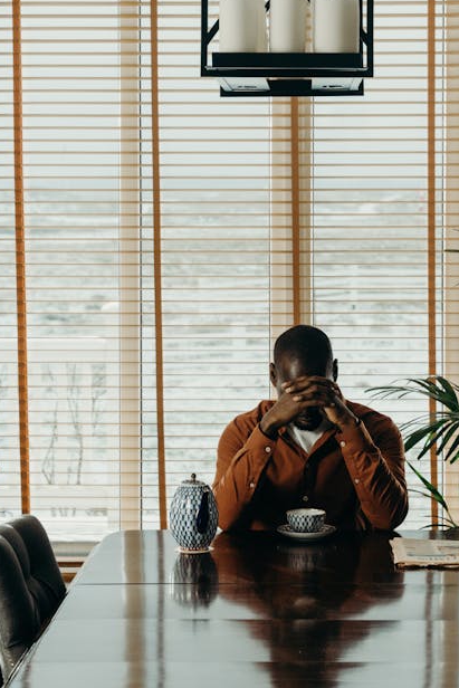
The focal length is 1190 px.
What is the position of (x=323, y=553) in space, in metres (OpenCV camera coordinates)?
(0.24, 0.53, 3.03)

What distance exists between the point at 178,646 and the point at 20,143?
2.57 metres

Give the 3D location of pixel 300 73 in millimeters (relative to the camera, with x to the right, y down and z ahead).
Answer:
(152, -576, 2507)

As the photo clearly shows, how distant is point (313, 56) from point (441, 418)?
2193 millimetres

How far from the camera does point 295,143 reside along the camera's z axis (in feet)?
14.3

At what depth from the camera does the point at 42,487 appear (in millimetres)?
4533

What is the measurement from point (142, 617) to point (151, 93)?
239cm

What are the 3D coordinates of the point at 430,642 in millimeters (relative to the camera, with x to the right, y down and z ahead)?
(394, 585, 2333)

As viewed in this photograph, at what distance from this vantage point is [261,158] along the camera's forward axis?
4.44 metres

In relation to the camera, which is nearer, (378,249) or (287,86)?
(287,86)

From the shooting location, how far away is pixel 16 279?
4481 millimetres

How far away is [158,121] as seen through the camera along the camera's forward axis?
4.41 meters

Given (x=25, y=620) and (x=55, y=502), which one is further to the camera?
(x=55, y=502)

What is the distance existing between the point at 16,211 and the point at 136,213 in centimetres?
45

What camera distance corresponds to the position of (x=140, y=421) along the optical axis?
4.50m

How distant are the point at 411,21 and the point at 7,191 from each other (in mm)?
1635

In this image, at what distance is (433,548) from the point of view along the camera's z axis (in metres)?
3.04

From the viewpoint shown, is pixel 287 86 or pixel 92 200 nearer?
pixel 287 86

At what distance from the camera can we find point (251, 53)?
2.51 meters

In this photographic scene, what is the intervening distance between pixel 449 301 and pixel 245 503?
1.51m

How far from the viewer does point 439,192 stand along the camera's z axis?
439cm
